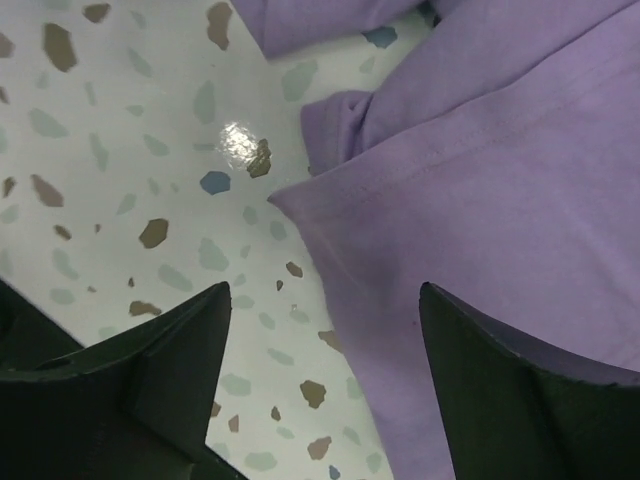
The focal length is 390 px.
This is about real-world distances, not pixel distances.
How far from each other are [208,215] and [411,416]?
0.535 feet

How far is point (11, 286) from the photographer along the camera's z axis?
0.748ft

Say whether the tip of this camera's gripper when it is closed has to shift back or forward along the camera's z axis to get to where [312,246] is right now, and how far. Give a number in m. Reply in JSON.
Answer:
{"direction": "forward", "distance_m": 0.054}

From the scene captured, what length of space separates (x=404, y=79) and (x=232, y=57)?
83 mm

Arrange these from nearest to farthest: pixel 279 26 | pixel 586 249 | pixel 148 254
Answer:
pixel 279 26 < pixel 586 249 < pixel 148 254

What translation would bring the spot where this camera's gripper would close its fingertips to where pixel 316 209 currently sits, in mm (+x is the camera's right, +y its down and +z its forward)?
(-4, -36, 41)

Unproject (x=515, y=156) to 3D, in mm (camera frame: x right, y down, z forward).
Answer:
(83, -40, 173)

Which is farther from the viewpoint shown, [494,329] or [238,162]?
[238,162]

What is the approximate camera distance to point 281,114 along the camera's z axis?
0.612ft

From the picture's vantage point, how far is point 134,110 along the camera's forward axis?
7.56 inches

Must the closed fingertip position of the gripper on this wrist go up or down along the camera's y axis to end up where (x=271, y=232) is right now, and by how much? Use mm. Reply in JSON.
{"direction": "up", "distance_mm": 25}

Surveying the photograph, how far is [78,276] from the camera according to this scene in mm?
222

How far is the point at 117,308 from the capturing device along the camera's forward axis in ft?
0.742

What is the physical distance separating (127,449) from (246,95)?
15.7cm

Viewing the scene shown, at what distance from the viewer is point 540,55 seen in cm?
13.9

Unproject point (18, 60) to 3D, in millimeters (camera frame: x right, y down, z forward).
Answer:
(-151, -90, 190)

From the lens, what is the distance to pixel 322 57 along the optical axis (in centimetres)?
17.8

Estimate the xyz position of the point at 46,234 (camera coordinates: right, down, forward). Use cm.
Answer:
(-15.6, -0.7, 21.6)

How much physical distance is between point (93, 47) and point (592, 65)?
0.214 meters

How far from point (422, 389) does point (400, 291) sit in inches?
2.50

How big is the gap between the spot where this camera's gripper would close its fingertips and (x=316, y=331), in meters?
0.076

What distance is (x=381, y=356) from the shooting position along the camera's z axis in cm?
22.0

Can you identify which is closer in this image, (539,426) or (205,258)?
(539,426)

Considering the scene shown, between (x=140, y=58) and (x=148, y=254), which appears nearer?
(x=140, y=58)

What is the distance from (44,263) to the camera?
0.222 metres

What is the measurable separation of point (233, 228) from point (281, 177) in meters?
0.038

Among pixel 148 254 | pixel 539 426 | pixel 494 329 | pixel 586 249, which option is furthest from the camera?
pixel 148 254
